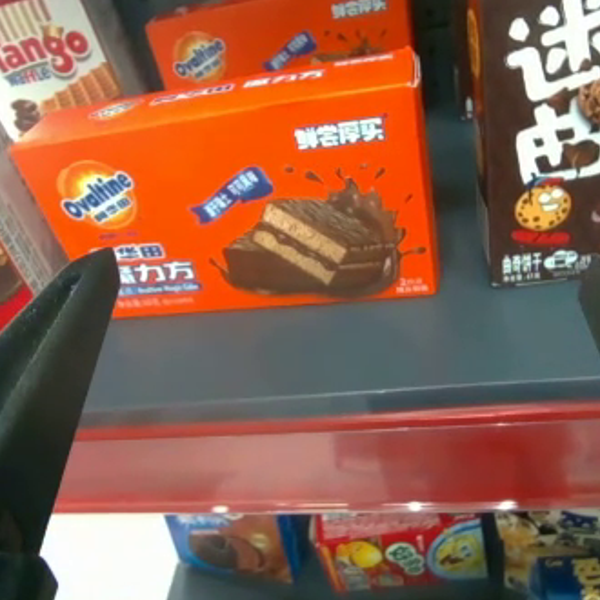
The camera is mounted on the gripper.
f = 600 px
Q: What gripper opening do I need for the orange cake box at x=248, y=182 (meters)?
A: Close to 0.100 meters.
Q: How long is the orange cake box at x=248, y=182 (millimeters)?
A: It comes to about 175 millimeters.
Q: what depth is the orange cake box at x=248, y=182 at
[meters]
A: 0.253 meters, roughly.
